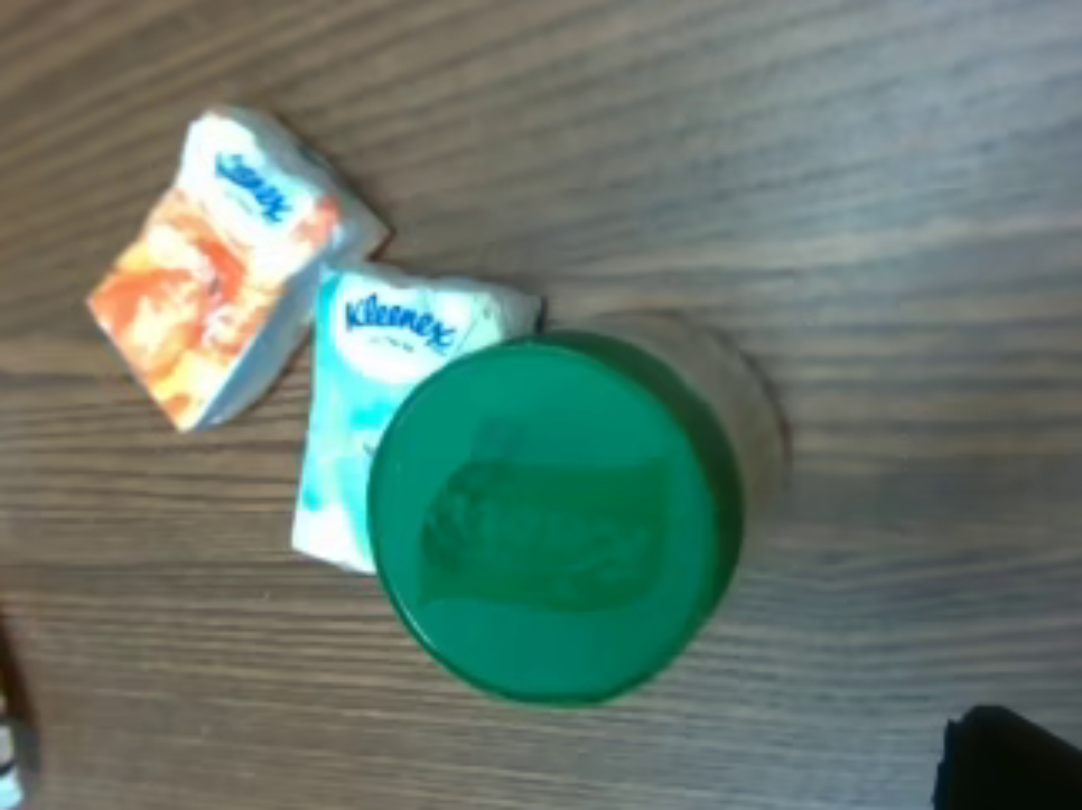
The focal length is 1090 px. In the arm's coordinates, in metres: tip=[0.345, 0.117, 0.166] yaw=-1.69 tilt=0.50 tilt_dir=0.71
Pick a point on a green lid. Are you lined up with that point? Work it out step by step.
Green lid: at (556, 495)
Where the gripper would land: (673, 515)
Offset right in the picture ≈ -0.020 m
Offset up in the picture ≈ 0.002 m
Picture right, in the arm's axes = (cos(yaw), sin(yaw)) = (cos(-1.69), sin(-1.69)) = (-0.119, -0.993)
Picture up, in the arm's axes = (-sin(yaw), cos(yaw)) = (0.993, -0.119)
Move = offset right · picture right + offset up · picture up = -0.020 · (-0.119, -0.993) + 0.002 · (0.993, -0.119) = (0.004, 0.020) m
Target = tip + move = (0.345, 0.117) + (0.004, 0.020) = (0.349, 0.137) m
Distance to move = √(0.004² + 0.020²) = 0.02040 m
Lined up (within 0.02 m)? 0.02040 ≥ 0.02, so no
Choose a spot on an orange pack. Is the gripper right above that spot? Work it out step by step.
Orange pack: at (257, 216)
Where the gripper would land: (673, 515)
Offset right in the picture ≈ -0.115 m
Offset up in the picture ≈ 0.052 m
Picture right, in the arm's axes = (cos(yaw), sin(yaw)) = (cos(-1.69), sin(-1.69)) = (-0.119, -0.993)
Picture up, in the arm's axes = (-sin(yaw), cos(yaw)) = (0.993, -0.119)
Move = offset right · picture right + offset up · picture up = -0.115 · (-0.119, -0.993) + 0.052 · (0.993, -0.119) = (0.065, 0.108) m
Target = tip + move = (0.345, 0.117) + (0.065, 0.108) = (0.410, 0.225) m
Distance to move = √(0.065² + 0.108²) = 0.126 m
Lined up (within 0.02 m)? 0.126 ≥ 0.02, so no
